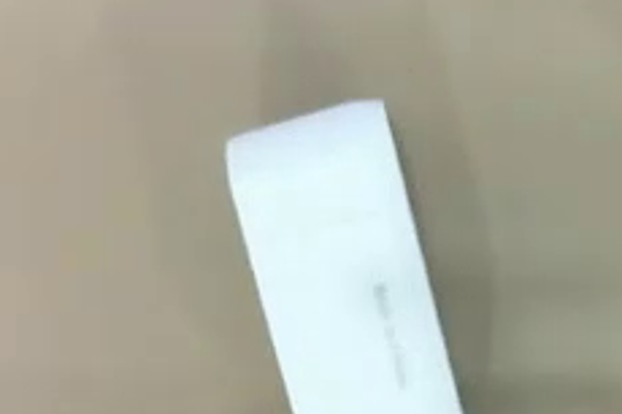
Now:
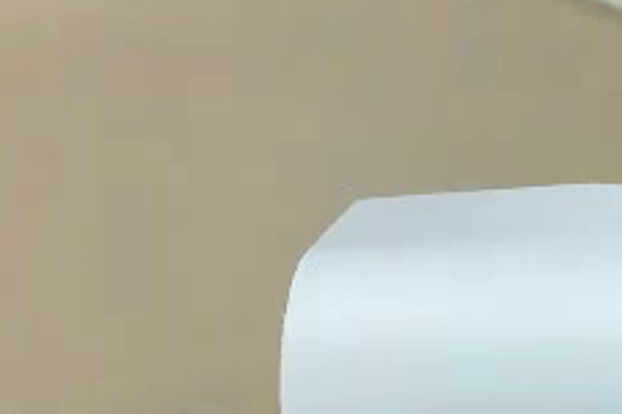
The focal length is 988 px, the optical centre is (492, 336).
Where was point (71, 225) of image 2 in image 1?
out of view
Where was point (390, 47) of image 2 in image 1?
out of view
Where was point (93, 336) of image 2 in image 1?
out of view
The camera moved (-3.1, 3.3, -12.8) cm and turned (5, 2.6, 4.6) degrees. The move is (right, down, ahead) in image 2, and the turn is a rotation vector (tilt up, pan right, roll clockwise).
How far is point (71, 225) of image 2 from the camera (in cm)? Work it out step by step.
In image 1: out of view, so can't triangulate
Estimated depth ≈ 44.3 cm
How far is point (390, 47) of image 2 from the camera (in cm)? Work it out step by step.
In image 1: out of view, so can't triangulate
Estimated depth ≈ 45.7 cm
